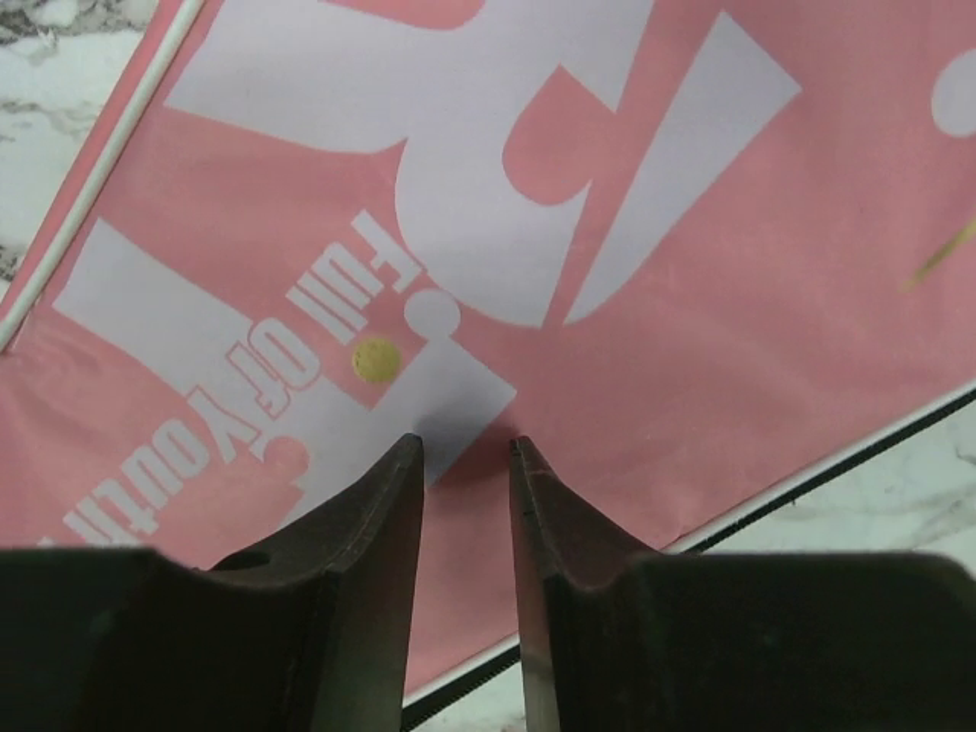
the pink bag at (621, 232) L-R distance from jaws (centimeters; count right as positive): 3.8
the pink bag at (621, 232) approach-axis distance ahead of gripper (centimeters): 3.7
